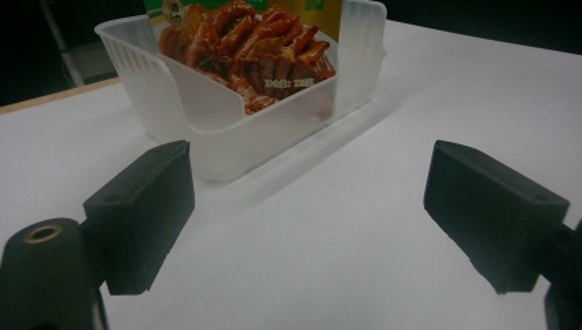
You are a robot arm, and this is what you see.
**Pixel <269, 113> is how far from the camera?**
The camera is 21.0 cm from pixel <269, 113>.

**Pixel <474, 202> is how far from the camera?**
The camera is 7.7 cm from pixel <474, 202>.

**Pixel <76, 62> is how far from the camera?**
The camera is 139.4 cm from pixel <76, 62>.

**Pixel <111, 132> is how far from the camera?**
The camera is 28.2 cm from pixel <111, 132>.

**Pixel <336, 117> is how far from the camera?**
The camera is 29.1 cm from pixel <336, 117>.

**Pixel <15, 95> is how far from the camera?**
The camera is 141.4 cm from pixel <15, 95>.

